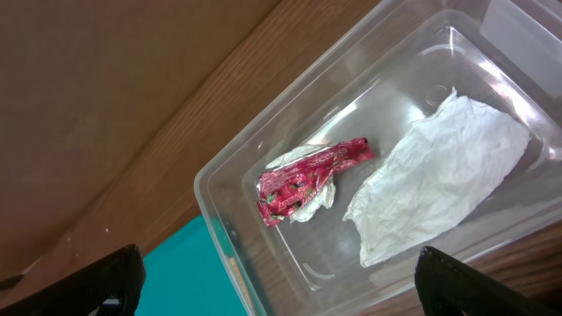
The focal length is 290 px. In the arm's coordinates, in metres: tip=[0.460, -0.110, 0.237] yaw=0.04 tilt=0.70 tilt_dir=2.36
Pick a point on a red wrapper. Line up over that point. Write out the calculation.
Red wrapper: at (290, 184)
Where the gripper would land: (388, 205)
Gap right in the picture ≈ -0.099 m
Gap up in the picture ≈ 0.019 m
Picture right, in the arm's axes = (cos(yaw), sin(yaw)) = (cos(0.04), sin(0.04)) = (0.999, 0.040)
Picture up, in the arm's axes = (-sin(yaw), cos(yaw)) = (-0.040, 0.999)
Move = gap right · picture right + gap up · picture up = -0.099 · (0.999, 0.040) + 0.019 · (-0.040, 0.999) = (-0.100, 0.015) m
Goal = tip + move = (0.460, -0.110) + (-0.100, 0.015) = (0.360, -0.095) m
Distance to move = √((-0.100)² + 0.015²) = 0.101 m
Lined up to begin with (within 0.02 m)? 0.101 ≥ 0.02, so no
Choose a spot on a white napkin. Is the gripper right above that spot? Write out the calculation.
White napkin: at (455, 154)
Where the gripper would land: (388, 205)
Gap right in the picture ≈ 0.059 m
Gap up in the picture ≈ 0.050 m
Picture right, in the arm's axes = (cos(yaw), sin(yaw)) = (cos(0.04), sin(0.04)) = (0.999, 0.040)
Picture up, in the arm's axes = (-sin(yaw), cos(yaw)) = (-0.040, 0.999)
Move = gap right · picture right + gap up · picture up = 0.059 · (0.999, 0.040) + 0.050 · (-0.040, 0.999) = (0.057, 0.052) m
Goal = tip + move = (0.460, -0.110) + (0.057, 0.052) = (0.517, -0.058) m
Distance to move = √(0.057² + 0.052²) = 0.077 m
Lined up (within 0.02 m)? 0.077 ≥ 0.02, so no
